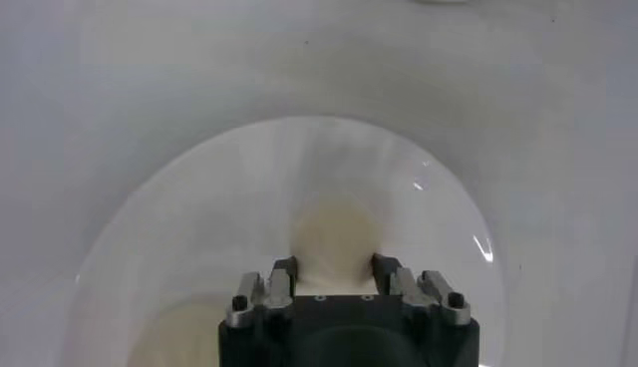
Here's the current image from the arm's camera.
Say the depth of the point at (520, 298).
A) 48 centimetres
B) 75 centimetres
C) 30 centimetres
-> C
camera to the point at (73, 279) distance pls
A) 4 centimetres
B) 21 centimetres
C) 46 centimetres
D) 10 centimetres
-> B
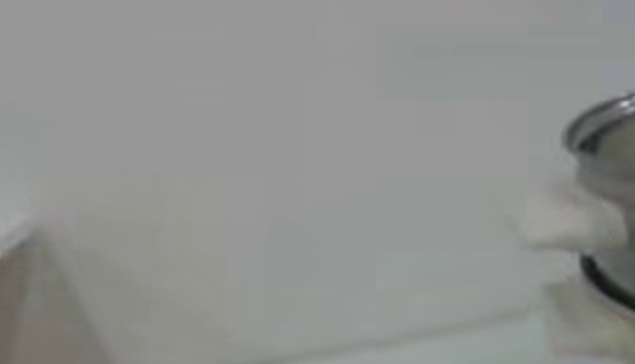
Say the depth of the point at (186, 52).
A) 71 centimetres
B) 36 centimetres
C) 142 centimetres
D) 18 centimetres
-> A
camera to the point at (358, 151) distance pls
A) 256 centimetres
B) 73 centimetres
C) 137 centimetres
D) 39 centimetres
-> B
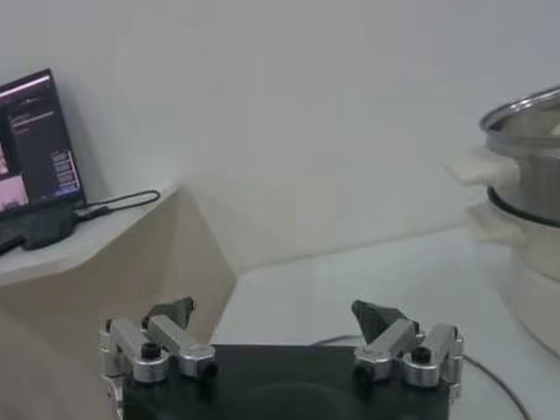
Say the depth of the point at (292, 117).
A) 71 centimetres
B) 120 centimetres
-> A
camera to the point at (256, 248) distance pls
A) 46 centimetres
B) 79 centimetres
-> B
